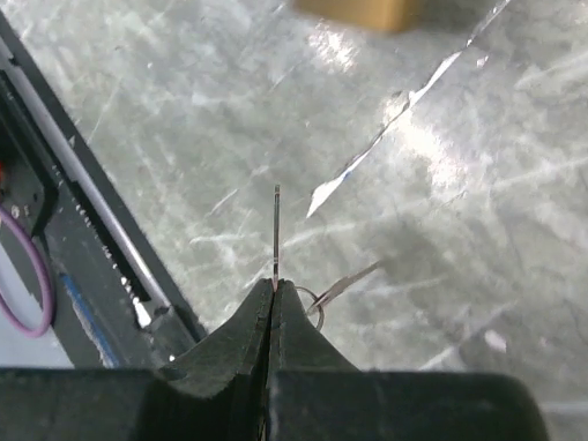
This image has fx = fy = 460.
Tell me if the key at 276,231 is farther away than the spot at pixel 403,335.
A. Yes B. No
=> A
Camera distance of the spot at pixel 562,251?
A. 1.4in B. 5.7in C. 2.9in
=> B
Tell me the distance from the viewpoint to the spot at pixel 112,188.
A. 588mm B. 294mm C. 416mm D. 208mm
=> B
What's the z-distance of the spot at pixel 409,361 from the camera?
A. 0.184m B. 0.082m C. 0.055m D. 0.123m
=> A
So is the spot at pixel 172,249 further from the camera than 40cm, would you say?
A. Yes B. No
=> B
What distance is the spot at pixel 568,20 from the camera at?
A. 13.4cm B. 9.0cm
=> A
